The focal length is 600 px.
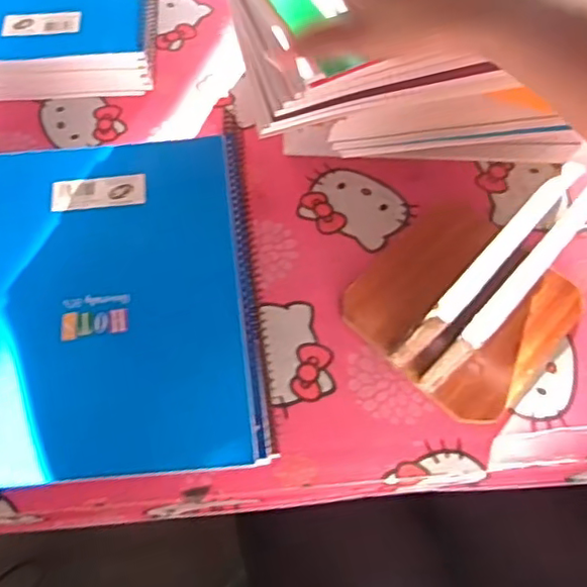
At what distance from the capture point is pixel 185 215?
0.447m

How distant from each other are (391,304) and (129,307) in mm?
203

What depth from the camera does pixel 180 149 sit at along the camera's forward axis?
0.468 m

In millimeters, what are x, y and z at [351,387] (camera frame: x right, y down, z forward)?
(39, 66, 468)

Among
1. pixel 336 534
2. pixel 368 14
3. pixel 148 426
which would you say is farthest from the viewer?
pixel 336 534

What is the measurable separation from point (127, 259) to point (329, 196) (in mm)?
190

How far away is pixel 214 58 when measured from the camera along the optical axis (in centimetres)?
57.6

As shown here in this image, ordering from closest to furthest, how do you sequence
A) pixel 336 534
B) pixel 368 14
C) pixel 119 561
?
pixel 368 14 → pixel 336 534 → pixel 119 561

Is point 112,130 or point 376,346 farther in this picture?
point 112,130

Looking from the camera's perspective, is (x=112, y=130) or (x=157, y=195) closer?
(x=157, y=195)

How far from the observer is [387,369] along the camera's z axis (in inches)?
18.69

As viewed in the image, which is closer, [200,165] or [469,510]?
[200,165]

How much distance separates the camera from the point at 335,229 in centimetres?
51.7

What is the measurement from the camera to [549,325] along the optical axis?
491 mm

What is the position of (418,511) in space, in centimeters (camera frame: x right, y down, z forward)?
(10.6, 18.7, 58.7)

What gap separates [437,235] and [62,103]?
0.371 m

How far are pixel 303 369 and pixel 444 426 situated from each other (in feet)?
0.344

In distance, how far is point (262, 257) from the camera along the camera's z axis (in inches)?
19.63

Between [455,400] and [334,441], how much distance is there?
0.090 meters

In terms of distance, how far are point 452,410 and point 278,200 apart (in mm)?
213

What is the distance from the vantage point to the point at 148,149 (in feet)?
1.536

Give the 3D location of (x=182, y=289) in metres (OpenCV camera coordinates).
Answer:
(-0.081, -0.004, 0.426)

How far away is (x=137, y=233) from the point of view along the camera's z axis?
0.440 metres
